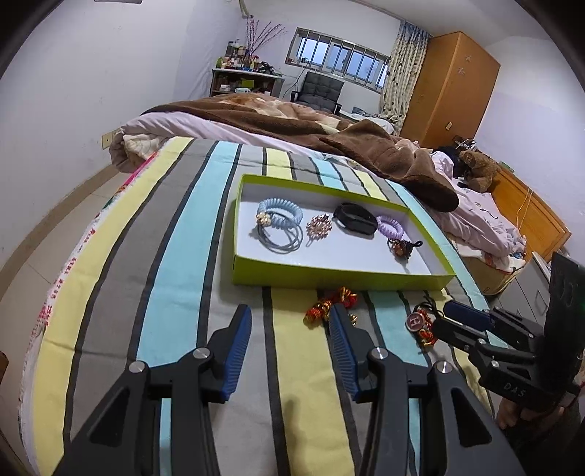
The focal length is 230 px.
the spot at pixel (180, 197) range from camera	10.1in.
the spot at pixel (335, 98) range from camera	81.8in.
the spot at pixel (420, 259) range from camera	11.8in.
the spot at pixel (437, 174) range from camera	25.2in.
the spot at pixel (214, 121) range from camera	23.3in.
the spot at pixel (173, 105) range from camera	22.0in.
